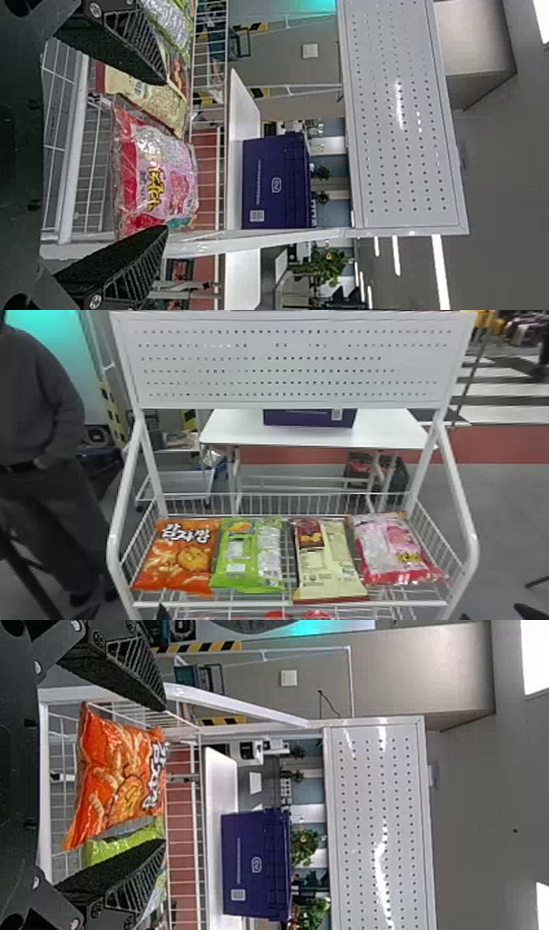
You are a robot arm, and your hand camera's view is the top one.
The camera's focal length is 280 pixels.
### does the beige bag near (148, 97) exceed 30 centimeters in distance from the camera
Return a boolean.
true

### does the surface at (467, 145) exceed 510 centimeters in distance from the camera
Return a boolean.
false

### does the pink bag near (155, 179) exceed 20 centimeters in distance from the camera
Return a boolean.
true

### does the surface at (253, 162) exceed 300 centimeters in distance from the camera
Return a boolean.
false

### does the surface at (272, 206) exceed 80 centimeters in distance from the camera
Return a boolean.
true

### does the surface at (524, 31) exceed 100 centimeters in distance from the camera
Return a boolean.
true

